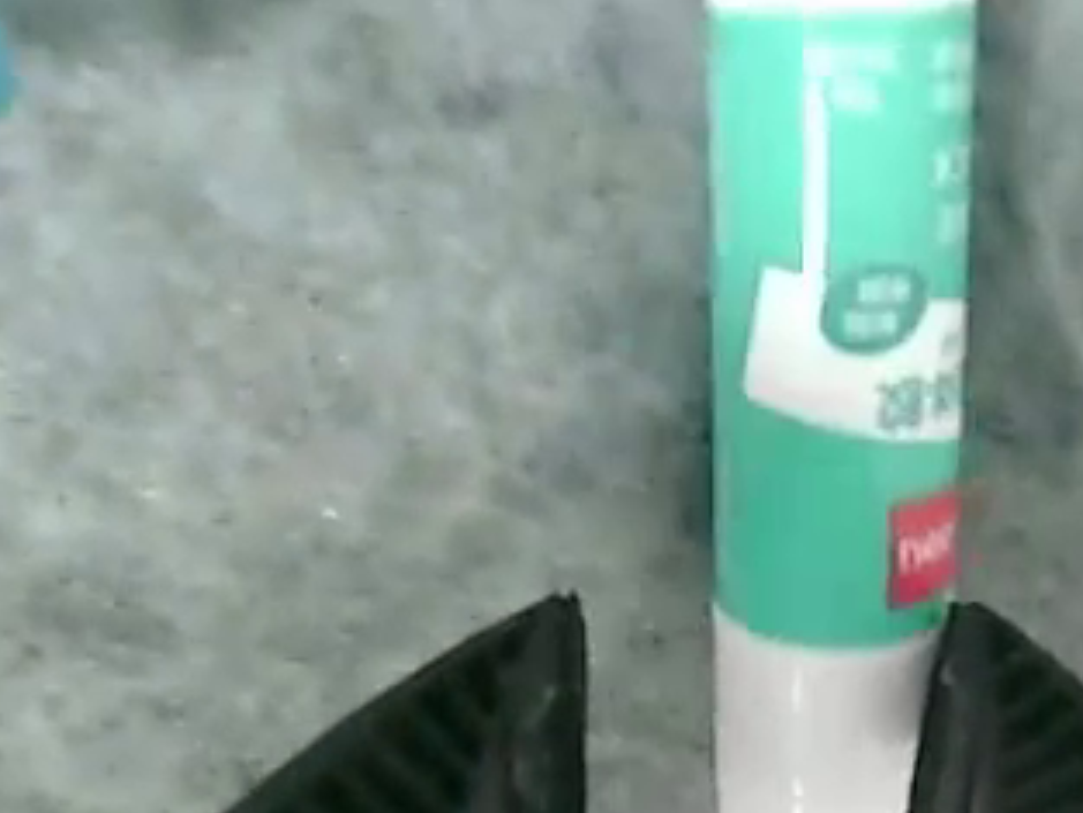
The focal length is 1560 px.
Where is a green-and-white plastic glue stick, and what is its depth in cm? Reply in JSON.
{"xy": [849, 271], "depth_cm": 11.9}
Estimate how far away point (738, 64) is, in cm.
11.8
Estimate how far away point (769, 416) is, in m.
0.126
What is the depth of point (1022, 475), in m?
0.141
